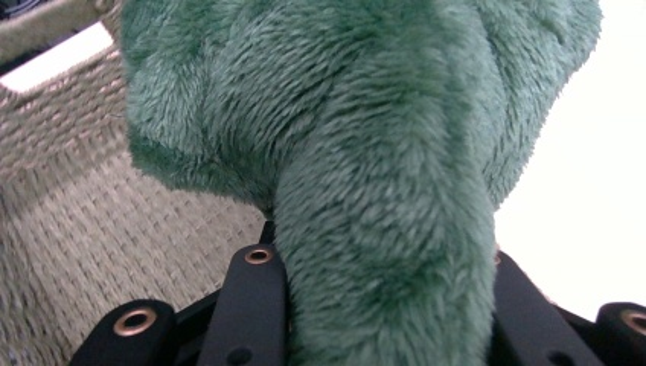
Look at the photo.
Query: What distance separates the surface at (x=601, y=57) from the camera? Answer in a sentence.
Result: The surface at (x=601, y=57) has a depth from the camera of 333 millimeters.
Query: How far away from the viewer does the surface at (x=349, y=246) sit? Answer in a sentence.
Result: The camera sees the surface at (x=349, y=246) at a depth of 63 millimeters.
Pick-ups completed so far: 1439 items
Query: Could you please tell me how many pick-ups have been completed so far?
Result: 1439 items
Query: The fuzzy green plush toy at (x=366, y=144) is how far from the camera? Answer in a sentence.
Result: In this image, the depth of the fuzzy green plush toy at (x=366, y=144) is roughly 64 millimeters.
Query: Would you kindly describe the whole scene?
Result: A fuzzy green item, which looks like a plush toy, fills the middle of the view between black gripper parts with copper-coloured rings. A beige-grey woven basket is on the left, and the area on the right is bright white.
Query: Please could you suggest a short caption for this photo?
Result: Fuzzy green plush beside a woven basket
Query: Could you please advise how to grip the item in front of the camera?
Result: Gently but firmly; it's soft and squashy.
